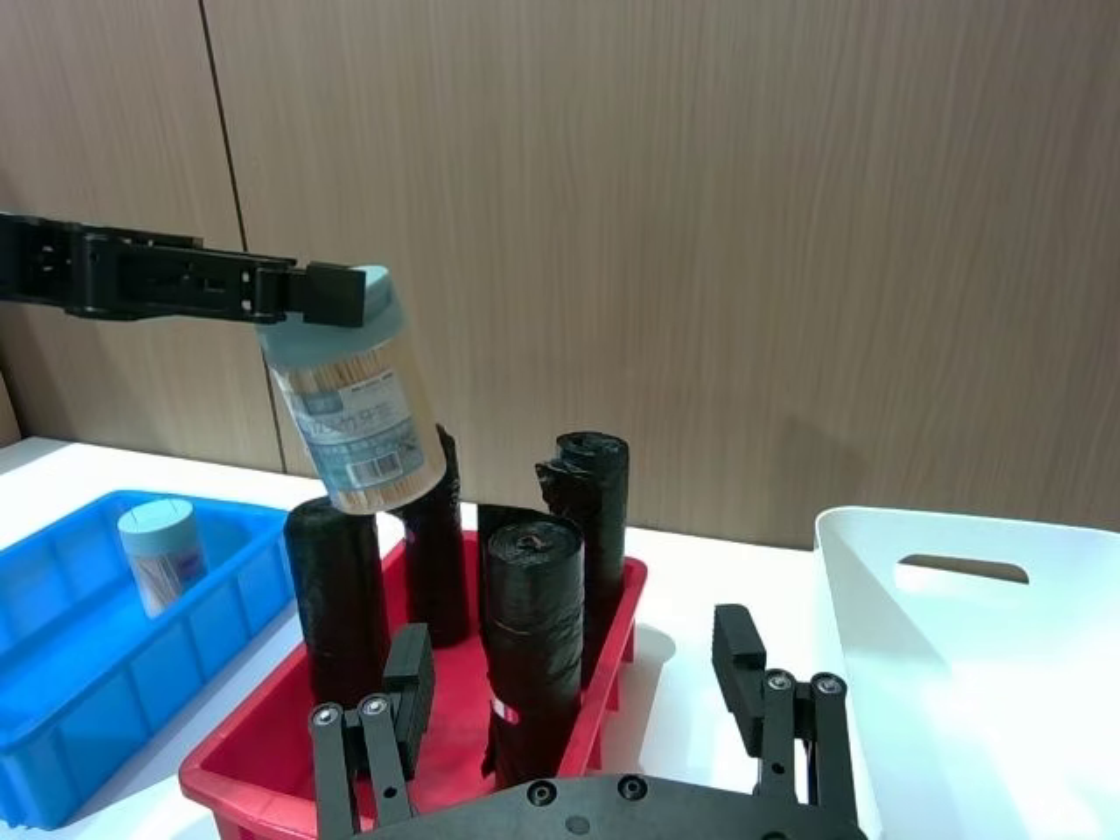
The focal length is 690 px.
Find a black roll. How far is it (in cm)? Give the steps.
Location: (333, 546)
Endpoints: (298, 608), (383, 596)
Size in the image = √((383 − 298)² + (608 − 596)²) = 86 px
Real size ≈ 4.2 cm
Distance = focal length × real size ÷ size in the image = 690 × 4.2 ÷ 86 = 33.7 cm
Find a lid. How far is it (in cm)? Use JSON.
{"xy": [161, 525], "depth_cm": 49.4}
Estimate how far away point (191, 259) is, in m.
0.186
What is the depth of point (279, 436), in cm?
75.6
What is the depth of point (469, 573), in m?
0.505
